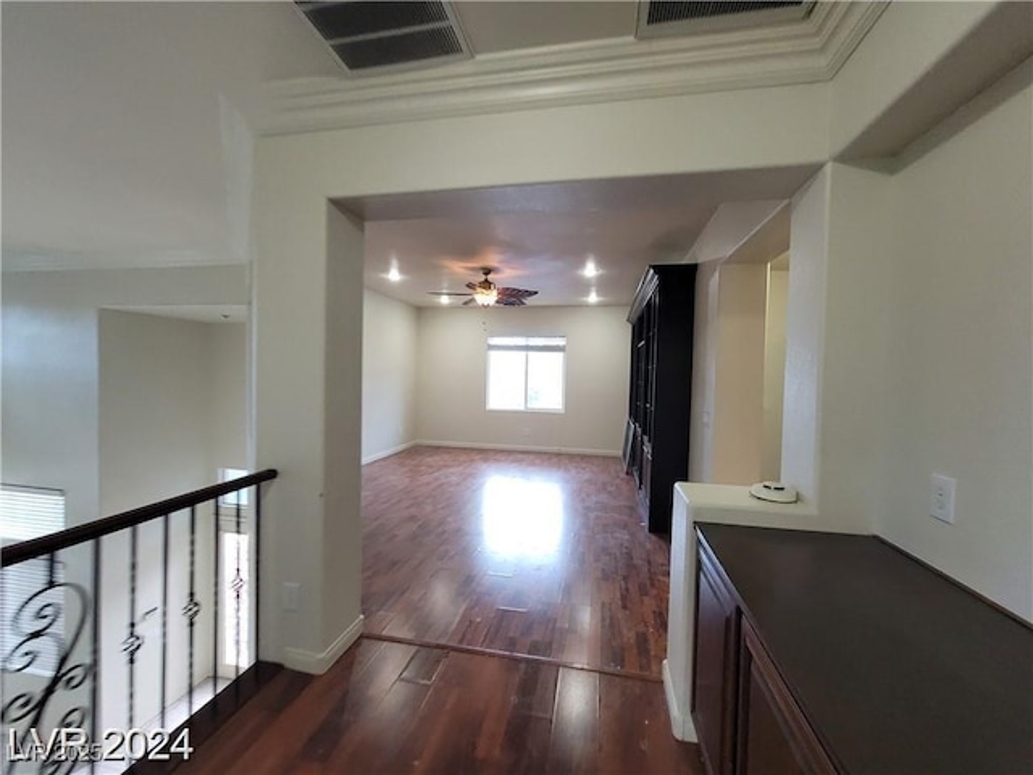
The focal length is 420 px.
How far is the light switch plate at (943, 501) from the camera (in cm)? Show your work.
Edges: (944, 474), (942, 521)
Actual size ≈ 14.0 cm
Size in the image = √((944 - 942)² + (521 - 474)²) = 47 px
Depth = focal length × actual size / size in the image = 420 × 14.0 / 47 = 125.1 cm
